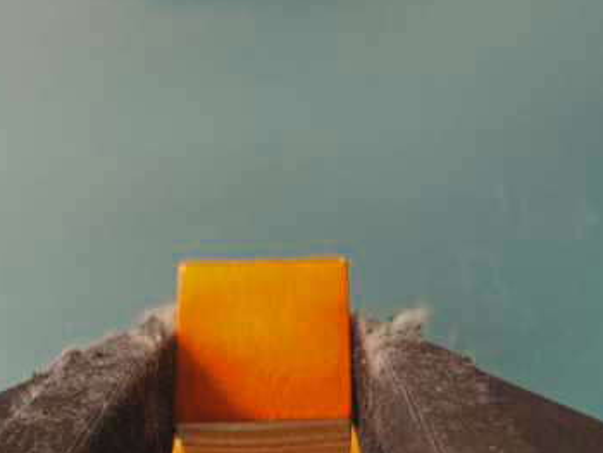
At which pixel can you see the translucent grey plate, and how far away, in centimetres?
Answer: This photo doesn't show any translucent grey plate.
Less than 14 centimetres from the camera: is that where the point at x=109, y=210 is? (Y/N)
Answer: N
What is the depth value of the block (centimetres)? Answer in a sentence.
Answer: Relative to the camera, the block sits at a depth of 15.8 centimetres.
